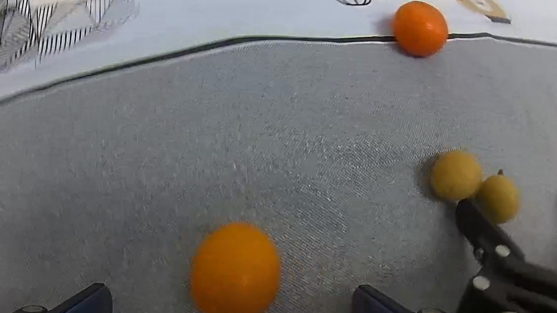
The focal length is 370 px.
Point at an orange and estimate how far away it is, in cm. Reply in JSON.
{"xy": [236, 273], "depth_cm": 13.0}
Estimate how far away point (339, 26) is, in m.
0.211
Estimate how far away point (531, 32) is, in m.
0.231
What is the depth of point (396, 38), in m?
0.210
